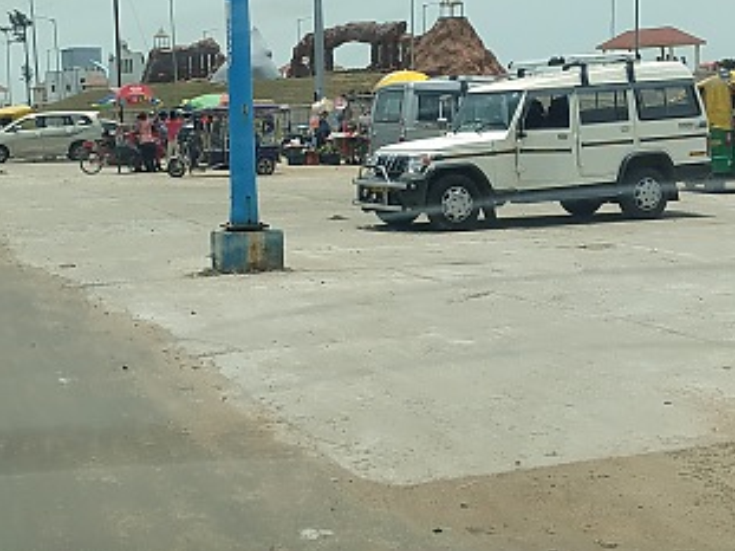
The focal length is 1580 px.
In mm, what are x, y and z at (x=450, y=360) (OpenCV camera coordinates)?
(538, 551, 10310)

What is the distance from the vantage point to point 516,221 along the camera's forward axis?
22.3m

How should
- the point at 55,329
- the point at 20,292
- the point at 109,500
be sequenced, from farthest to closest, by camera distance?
the point at 20,292 → the point at 55,329 → the point at 109,500

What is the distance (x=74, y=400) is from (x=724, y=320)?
4.98 metres

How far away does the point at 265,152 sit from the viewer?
38.7m

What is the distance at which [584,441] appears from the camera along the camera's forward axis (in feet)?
25.8

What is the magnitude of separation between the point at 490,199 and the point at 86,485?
47.9 feet

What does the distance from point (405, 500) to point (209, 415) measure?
2.21 m

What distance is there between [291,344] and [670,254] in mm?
6610

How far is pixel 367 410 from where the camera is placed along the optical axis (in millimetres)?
8867

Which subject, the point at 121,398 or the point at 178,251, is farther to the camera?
the point at 178,251

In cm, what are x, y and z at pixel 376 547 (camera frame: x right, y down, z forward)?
(4, 103, 605)

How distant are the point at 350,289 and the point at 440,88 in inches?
746

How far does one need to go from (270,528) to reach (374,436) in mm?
1937

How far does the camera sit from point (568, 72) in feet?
72.9

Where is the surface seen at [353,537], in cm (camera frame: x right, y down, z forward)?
(-6, 102, 622)

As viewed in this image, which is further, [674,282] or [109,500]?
[674,282]

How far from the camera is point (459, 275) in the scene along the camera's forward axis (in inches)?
598

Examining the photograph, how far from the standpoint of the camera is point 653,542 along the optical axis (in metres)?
5.98

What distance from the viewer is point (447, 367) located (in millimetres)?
10061

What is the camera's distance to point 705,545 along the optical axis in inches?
232

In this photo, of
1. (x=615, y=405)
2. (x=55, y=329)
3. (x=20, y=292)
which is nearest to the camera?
(x=615, y=405)

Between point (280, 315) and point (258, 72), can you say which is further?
point (258, 72)
